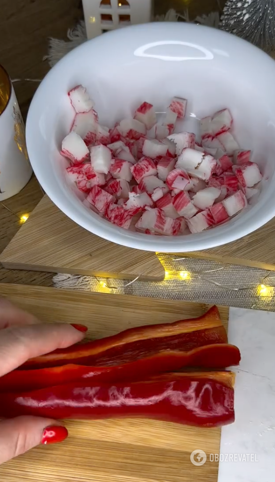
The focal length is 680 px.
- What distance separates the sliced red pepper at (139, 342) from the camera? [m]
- 0.36 m
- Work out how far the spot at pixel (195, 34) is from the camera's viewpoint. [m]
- 0.40 m
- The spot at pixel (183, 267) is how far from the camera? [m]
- 0.40 m
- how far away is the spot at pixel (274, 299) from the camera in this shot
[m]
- 0.39 m
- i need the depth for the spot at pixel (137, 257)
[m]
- 0.40 m
